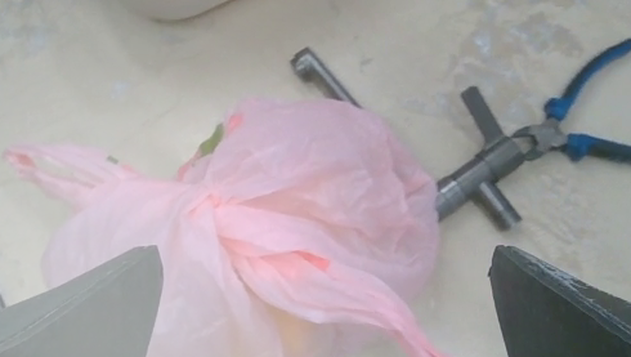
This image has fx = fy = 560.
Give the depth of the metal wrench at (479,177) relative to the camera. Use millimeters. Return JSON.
{"estimate_mm": 438}
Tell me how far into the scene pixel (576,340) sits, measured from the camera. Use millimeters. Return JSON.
{"estimate_mm": 97}
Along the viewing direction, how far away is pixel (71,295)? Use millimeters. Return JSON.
{"estimate_mm": 105}
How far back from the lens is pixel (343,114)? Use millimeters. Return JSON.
{"estimate_mm": 384}
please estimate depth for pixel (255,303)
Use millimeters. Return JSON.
{"estimate_mm": 332}
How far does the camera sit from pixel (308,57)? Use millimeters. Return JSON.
{"estimate_mm": 489}
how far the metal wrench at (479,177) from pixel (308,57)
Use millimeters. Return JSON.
{"estimate_mm": 179}
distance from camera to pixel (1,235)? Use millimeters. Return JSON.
{"estimate_mm": 490}
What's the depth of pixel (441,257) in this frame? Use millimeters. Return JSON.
{"estimate_mm": 445}
